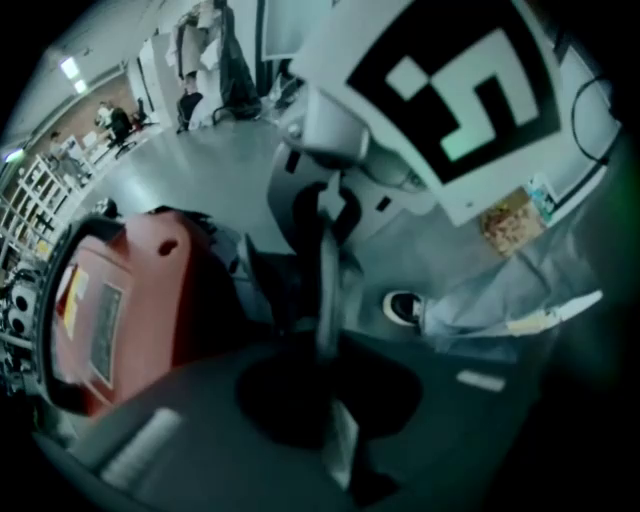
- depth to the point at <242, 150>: 96.5 cm
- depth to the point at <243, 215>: 66.4 cm
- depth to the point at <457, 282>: 60.9 cm
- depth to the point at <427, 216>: 79.8 cm
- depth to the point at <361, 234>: 11.3 cm
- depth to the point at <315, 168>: 8.9 cm
